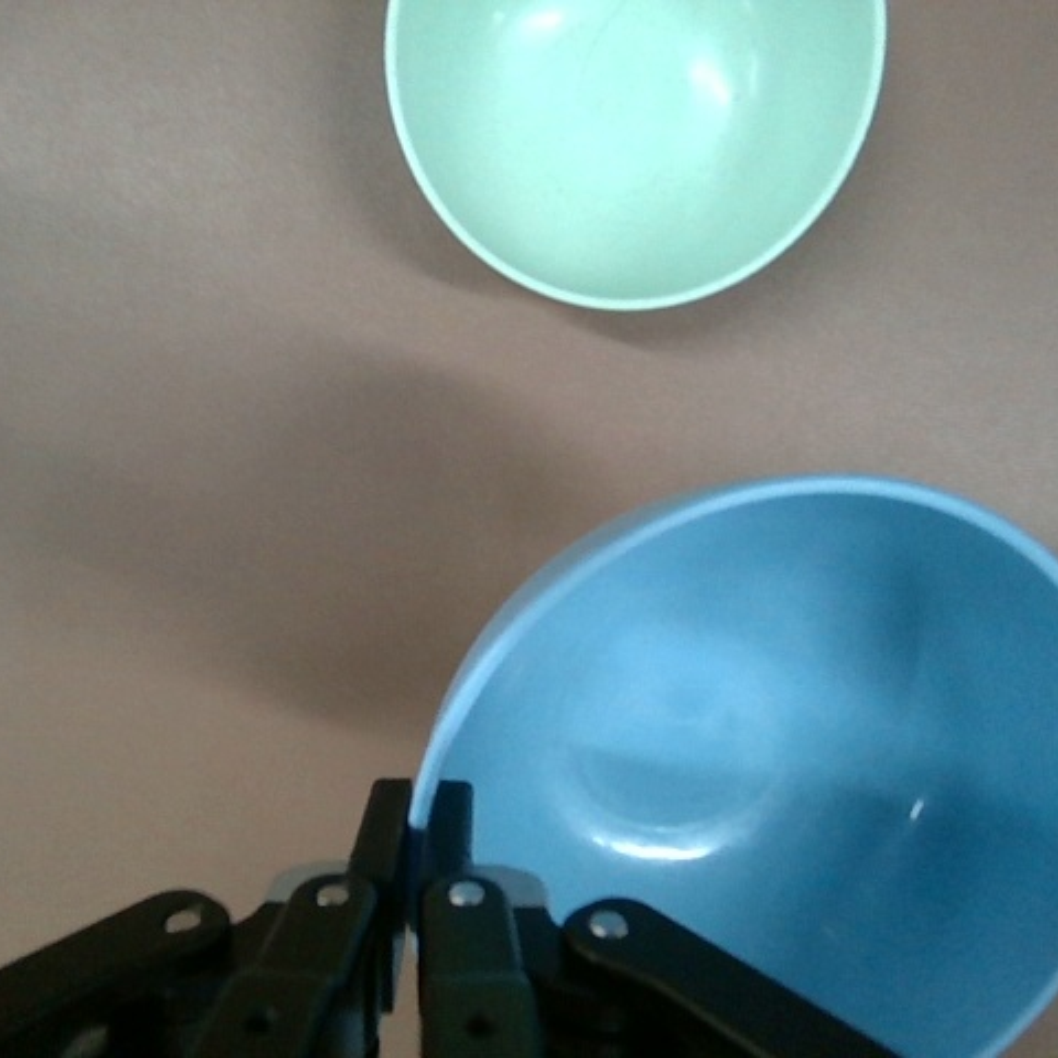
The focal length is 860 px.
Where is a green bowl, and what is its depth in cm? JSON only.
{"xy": [627, 153], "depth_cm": 28.0}
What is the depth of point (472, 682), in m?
0.137
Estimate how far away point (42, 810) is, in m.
0.345
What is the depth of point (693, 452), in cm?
30.8
